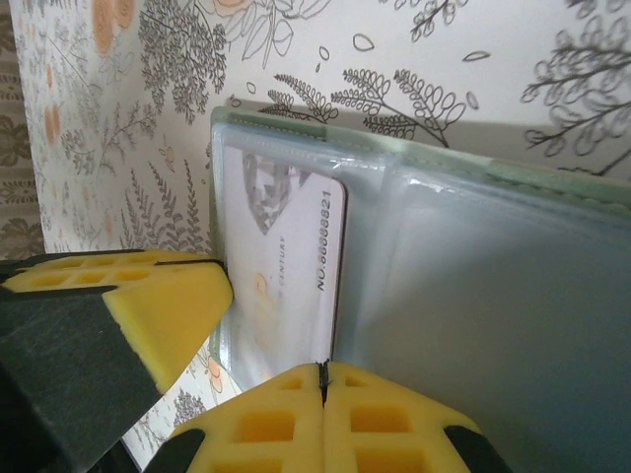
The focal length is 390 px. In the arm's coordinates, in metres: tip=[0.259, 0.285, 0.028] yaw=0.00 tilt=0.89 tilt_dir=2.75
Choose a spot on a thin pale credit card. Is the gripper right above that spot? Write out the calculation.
Thin pale credit card: pixel (286, 211)
Where the gripper would land: (361, 364)
Gap right in the image ≈ -0.024 m
Gap up in the image ≈ 0.040 m
Image right, in the arm's axes = (cos(yaw), sin(yaw)) = (cos(0.00), sin(0.00)) = (1.000, 0.000)
Image up, in the arm's axes = (-sin(yaw), cos(yaw)) = (0.000, 1.000)
Move = gap right × image right + gap up × image up = -0.024 × (1.000, 0.000) + 0.040 × (0.000, 1.000) = (-0.024, 0.040) m
Target = tip + move = (0.259, 0.285) + (-0.024, 0.040) = (0.235, 0.325) m
Length of the move = √((-0.024)² + 0.040²) = 0.047 m
Lined up (within 0.02 m)? 0.047 ≥ 0.02, so no
